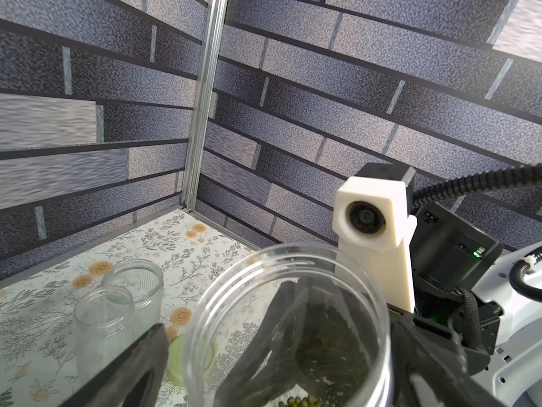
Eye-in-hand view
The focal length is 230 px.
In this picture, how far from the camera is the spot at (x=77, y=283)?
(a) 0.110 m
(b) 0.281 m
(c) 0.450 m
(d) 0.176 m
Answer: c
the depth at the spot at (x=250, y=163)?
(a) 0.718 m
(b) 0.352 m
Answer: a
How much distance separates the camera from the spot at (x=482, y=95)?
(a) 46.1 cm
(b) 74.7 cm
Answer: a
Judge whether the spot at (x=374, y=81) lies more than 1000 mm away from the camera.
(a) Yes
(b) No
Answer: b
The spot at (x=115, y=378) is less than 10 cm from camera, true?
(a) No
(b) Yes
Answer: b
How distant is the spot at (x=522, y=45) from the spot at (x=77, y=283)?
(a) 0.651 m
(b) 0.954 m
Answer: b
